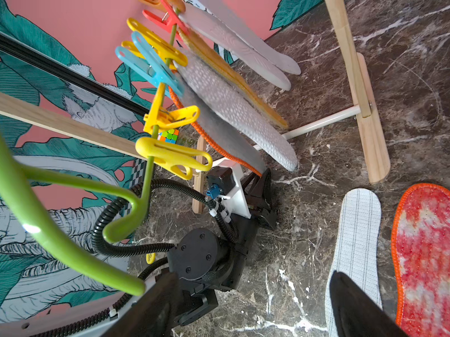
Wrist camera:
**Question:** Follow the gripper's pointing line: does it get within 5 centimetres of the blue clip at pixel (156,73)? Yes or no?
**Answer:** no

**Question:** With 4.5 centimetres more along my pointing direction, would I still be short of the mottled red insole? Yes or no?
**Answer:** yes

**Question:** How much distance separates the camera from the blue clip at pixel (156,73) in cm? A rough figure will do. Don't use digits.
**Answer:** seventeen centimetres

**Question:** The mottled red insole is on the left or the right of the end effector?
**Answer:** right

